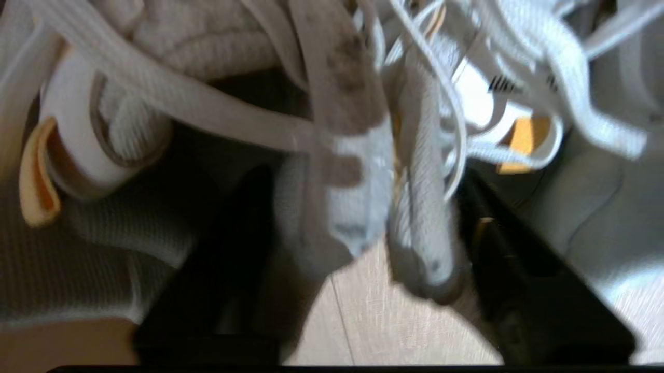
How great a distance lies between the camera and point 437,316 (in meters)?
0.282

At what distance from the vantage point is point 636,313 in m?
0.302
